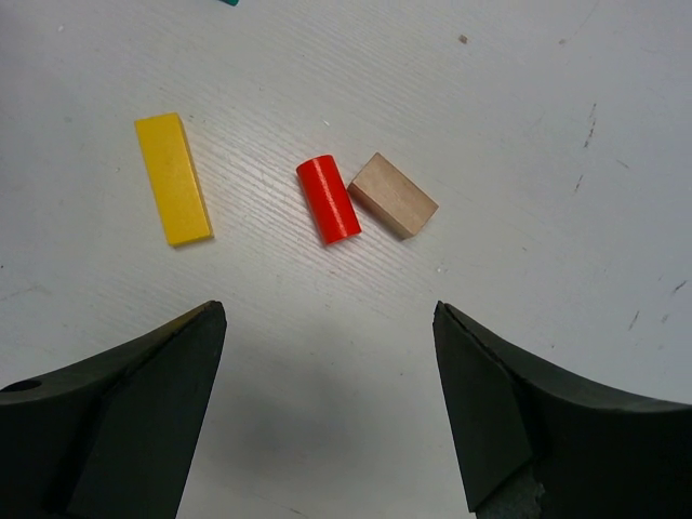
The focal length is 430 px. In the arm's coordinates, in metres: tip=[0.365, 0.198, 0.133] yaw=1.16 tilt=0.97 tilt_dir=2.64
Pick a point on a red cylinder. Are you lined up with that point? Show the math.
Red cylinder: at (328, 199)
Going straight down, the gripper lands at: (311, 307)
Offset right in the picture: about 0.007 m
Offset up in the picture: about 0.063 m
Picture right, in the arm's axes = (cos(yaw), sin(yaw)) = (cos(1.16), sin(1.16)) = (0.399, 0.917)
Picture up, in the arm's axes = (-sin(yaw), cos(yaw)) = (-0.917, 0.399)
Move = offset right * picture right + offset up * picture up = 0.007 * (0.399, 0.917) + 0.063 * (-0.917, 0.399) = (-0.055, 0.032) m
Goal = tip + move = (0.365, 0.198) + (-0.055, 0.032) = (0.310, 0.230) m
Length of the move = sqrt((-0.055)^2 + 0.032^2) = 0.064 m
Lined up (within 0.02 m)? 0.064 >= 0.02, so no
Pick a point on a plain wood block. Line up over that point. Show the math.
Plain wood block: at (394, 195)
Going straight down, the gripper lands at: (311, 307)
Offset right in the picture: about 0.046 m
Offset up in the picture: about 0.066 m
Picture right, in the arm's axes = (cos(yaw), sin(yaw)) = (cos(1.16), sin(1.16)) = (0.399, 0.917)
Picture up, in the arm's axes = (-sin(yaw), cos(yaw)) = (-0.917, 0.399)
Move = offset right * picture right + offset up * picture up = 0.046 * (0.399, 0.917) + 0.066 * (-0.917, 0.399) = (-0.042, 0.069) m
Goal = tip + move = (0.365, 0.198) + (-0.042, 0.069) = (0.323, 0.267) m
Length of the move = sqrt((-0.042)^2 + 0.069^2) = 0.081 m
Lined up before moving (within 0.02 m)? 0.081 >= 0.02, so no
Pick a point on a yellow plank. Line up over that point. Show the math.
Yellow plank: at (173, 178)
Going straight down, the gripper lands at: (311, 307)
Offset right in the picture: about -0.083 m
Offset up in the picture: about 0.074 m
Picture right, in the arm's axes = (cos(yaw), sin(yaw)) = (cos(1.16), sin(1.16)) = (0.399, 0.917)
Picture up, in the arm's axes = (-sin(yaw), cos(yaw)) = (-0.917, 0.399)
Move = offset right * picture right + offset up * picture up = -0.083 * (0.399, 0.917) + 0.074 * (-0.917, 0.399) = (-0.101, -0.047) m
Goal = tip + move = (0.365, 0.198) + (-0.101, -0.047) = (0.264, 0.151) m
Length of the move = sqrt((-0.101)^2 + (-0.047)^2) = 0.111 m
Lined up before moving (within 0.02 m)? 0.111 >= 0.02, so no
